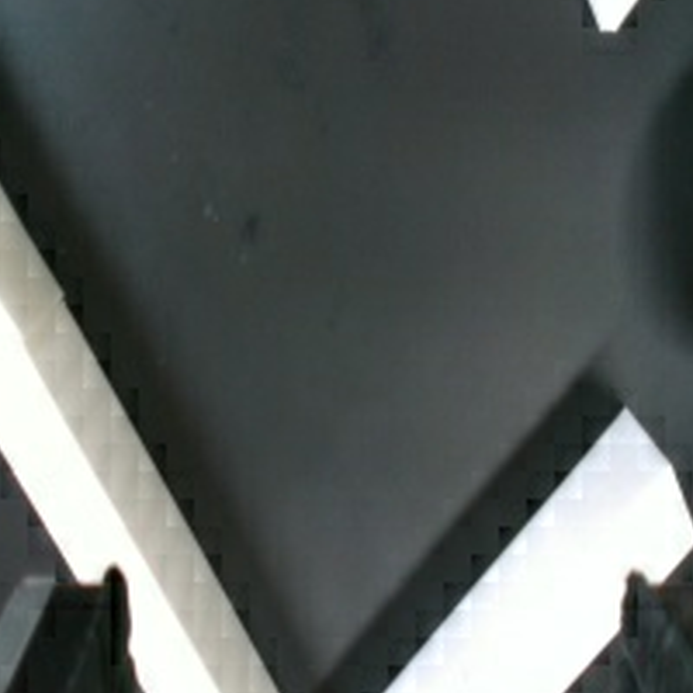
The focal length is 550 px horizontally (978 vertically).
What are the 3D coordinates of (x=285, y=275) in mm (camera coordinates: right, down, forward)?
(-22, -15, 198)

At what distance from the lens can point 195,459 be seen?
208mm

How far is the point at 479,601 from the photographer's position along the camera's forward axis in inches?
8.55

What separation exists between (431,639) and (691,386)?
115 millimetres

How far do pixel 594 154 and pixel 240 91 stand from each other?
0.410ft

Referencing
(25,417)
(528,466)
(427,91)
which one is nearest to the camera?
(25,417)

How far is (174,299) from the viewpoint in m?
0.20

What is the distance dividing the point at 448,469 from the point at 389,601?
3.9 cm

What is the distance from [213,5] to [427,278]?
0.09 meters

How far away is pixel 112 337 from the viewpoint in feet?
0.65

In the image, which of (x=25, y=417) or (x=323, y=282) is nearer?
(x=25, y=417)

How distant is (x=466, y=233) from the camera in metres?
0.20

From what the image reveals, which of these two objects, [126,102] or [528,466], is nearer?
[126,102]

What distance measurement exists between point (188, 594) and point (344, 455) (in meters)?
0.06

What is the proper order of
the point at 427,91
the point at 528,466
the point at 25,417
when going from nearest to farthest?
1. the point at 25,417
2. the point at 427,91
3. the point at 528,466

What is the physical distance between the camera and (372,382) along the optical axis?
0.21 metres

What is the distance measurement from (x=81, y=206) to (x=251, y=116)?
2.44 inches

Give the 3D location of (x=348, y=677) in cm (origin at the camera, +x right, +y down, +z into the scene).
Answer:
(0.1, 7.7, 22.9)

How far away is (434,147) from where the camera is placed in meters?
0.19

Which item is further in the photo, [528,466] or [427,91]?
[528,466]

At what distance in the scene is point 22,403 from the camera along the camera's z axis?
0.552 feet

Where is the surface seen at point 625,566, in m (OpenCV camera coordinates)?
(0.095, 0.042, 0.189)

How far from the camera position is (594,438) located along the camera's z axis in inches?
8.47
